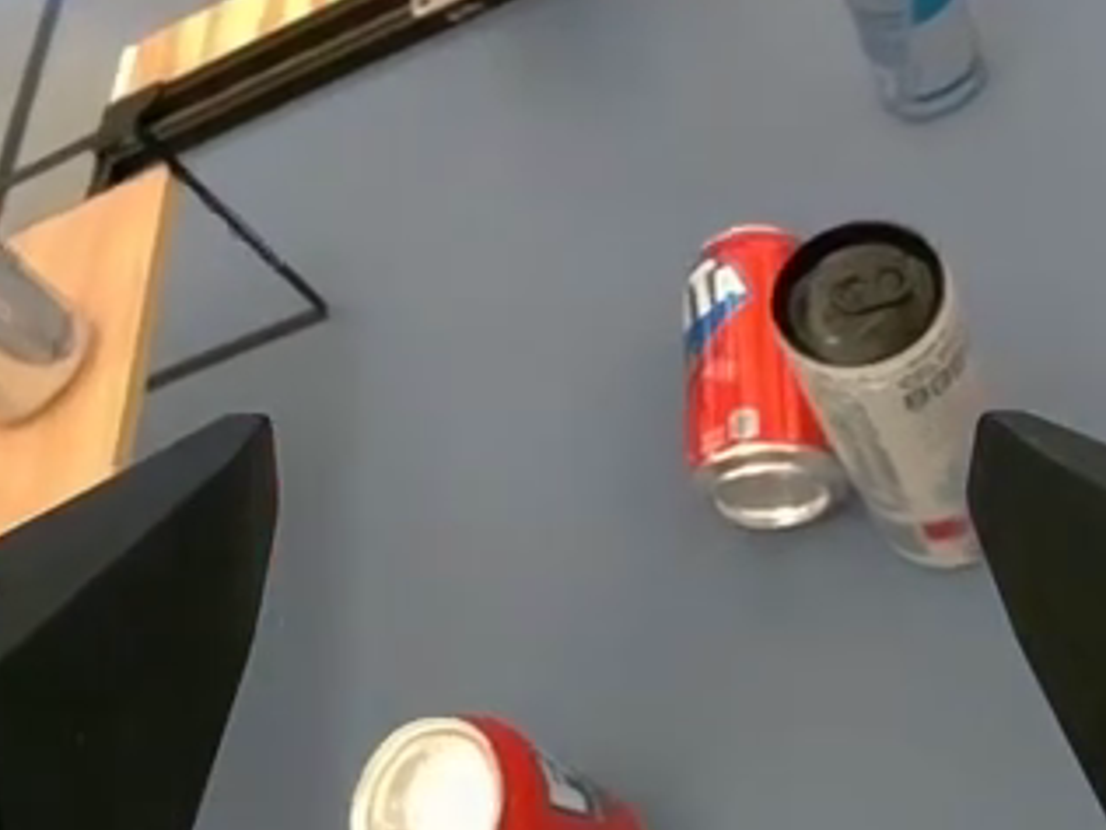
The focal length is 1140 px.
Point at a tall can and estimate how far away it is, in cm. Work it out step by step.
Location: (869, 323)
Edges: (828, 431), (970, 363)
Size in pixels = √((970 − 828)² + (431 − 363)²) = 157 px
Real size ≈ 4.8 cm
Distance = focal length × real size / size in pixels = 1140 × 4.8 / 157 = 34.9 cm
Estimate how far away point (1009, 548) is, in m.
0.10
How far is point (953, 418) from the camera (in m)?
0.36
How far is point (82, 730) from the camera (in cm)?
7.0
